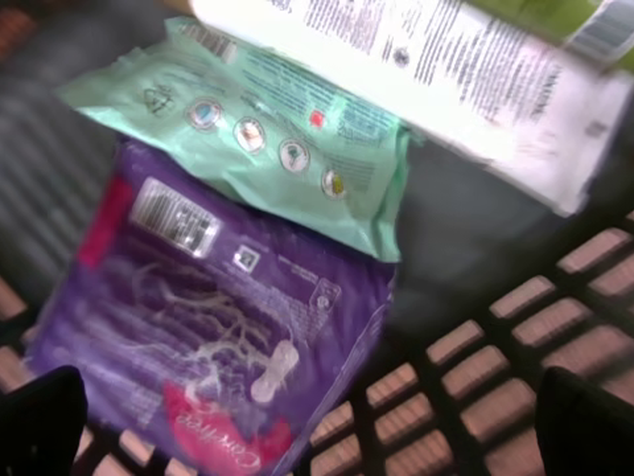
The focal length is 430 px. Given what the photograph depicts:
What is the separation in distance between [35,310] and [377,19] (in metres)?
0.216

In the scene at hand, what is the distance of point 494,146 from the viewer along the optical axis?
6.70 inches

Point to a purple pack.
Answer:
(209,317)

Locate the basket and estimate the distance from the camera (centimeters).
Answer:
(618, 304), 16.7 centimeters

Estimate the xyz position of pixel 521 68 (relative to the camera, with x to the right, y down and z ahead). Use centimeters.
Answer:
(7.5, -6.2, 15.9)

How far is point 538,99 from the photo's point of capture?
16.4 centimetres

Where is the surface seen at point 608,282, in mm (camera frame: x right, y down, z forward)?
(118, 18, 176)

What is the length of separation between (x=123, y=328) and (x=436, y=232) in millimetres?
147

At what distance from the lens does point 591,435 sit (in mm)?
72

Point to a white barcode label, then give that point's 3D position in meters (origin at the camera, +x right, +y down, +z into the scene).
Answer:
(176, 217), at (-0.055, -0.008, 0.166)

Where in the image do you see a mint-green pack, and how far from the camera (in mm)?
(262, 132), 163 mm

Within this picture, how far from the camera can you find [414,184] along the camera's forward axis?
205 mm

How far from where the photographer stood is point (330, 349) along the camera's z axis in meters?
0.173

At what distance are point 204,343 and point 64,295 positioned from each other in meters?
0.063

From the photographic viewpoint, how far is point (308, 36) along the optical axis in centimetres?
16.0

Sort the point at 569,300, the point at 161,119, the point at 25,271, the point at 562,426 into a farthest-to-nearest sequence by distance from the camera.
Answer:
1. the point at 25,271
2. the point at 569,300
3. the point at 161,119
4. the point at 562,426

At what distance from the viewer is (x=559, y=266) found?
0.642 feet

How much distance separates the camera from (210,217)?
166 mm

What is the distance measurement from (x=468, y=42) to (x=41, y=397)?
0.547ft

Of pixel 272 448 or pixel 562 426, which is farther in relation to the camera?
pixel 272 448

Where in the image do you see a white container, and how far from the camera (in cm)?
[447, 66], 16.0 cm

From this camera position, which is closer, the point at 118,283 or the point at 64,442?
the point at 64,442
